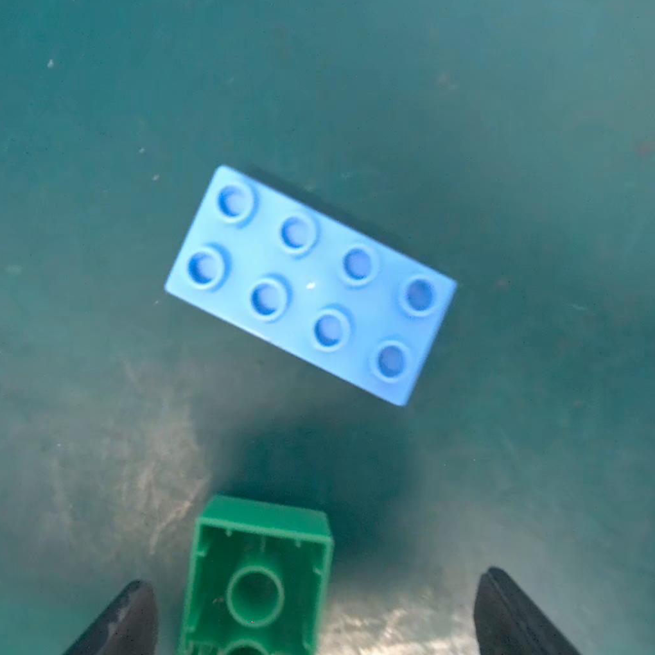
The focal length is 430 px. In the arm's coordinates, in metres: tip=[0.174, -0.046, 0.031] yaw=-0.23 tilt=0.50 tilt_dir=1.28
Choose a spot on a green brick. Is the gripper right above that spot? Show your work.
Green brick: pixel (262, 547)
Going straight down, the gripper lands at: (299, 571)
Gap right in the picture ≈ -0.009 m
Gap up in the picture ≈ 0.004 m
Picture right, in the arm's axes = (cos(yaw), sin(yaw)) = (cos(-0.23), sin(-0.23)) = (0.974, -0.228)
Picture up, in the arm's axes = (-sin(yaw), cos(yaw)) = (0.228, 0.974)
Move = gap right · picture right + gap up · picture up = -0.009 · (0.974, -0.228) + 0.004 · (0.228, 0.974) = (-0.008, 0.006) m
New position = tip + move = (0.174, -0.046) + (-0.008, 0.006) = (0.166, -0.040) m
Length of the move = √((-0.008)² + 0.006²) = 0.010 m
Lined up (within 0.02 m)? 0.010 < 0.02, so yes
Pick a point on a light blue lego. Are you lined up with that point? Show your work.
Light blue lego: pixel (292, 277)
Going straight down, the gripper lands at: (299, 571)
Gap right in the picture ≈ -0.001 m
Gap up in the picture ≈ 0.066 m
Picture right, in the arm's axes = (cos(yaw), sin(yaw)) = (cos(-0.23), sin(-0.23)) = (0.974, -0.228)
Picture up, in the arm's axes = (-sin(yaw), cos(yaw)) = (0.228, 0.974)
Move = gap right · picture right + gap up · picture up = -0.001 · (0.974, -0.228) + 0.066 · (0.228, 0.974) = (0.014, 0.065) m
New position = tip + move = (0.174, -0.046) + (0.014, 0.065) = (0.188, 0.019) m
Length of the move = √(0.014² + 0.065²) = 0.066 m
Lined up (within 0.02 m)? 0.066 ≥ 0.02, so no
